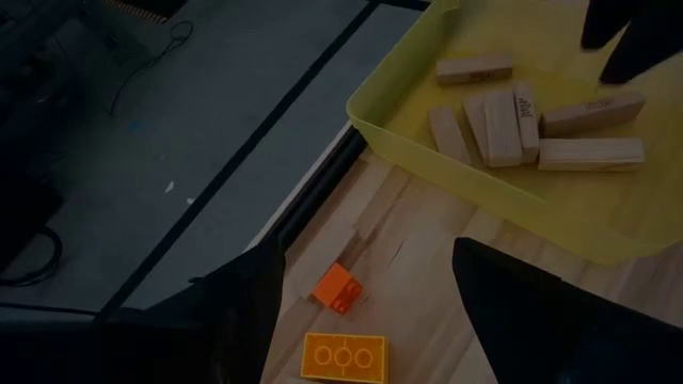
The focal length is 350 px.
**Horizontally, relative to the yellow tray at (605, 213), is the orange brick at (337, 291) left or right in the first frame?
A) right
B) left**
B) left

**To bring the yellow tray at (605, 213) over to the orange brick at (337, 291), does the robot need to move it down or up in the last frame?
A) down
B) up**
A) down

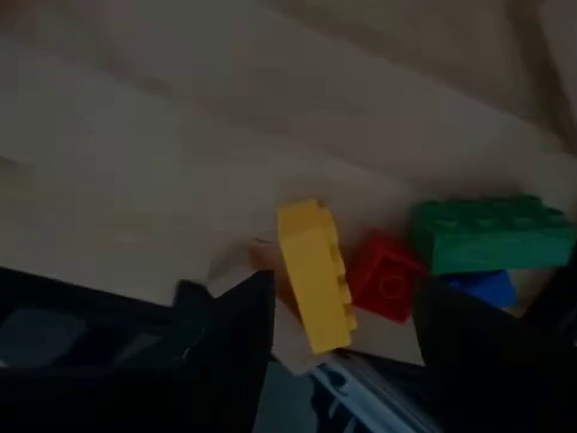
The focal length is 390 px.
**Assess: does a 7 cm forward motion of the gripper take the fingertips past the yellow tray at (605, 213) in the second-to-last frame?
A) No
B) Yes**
A) No

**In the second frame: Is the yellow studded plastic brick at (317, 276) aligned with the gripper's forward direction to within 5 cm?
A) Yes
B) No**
A) Yes

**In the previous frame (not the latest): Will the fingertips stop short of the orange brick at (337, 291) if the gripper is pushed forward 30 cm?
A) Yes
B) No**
B) No

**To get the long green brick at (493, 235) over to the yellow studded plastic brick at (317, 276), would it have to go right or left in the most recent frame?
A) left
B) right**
A) left

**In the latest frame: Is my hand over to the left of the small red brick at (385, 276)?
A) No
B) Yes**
B) Yes

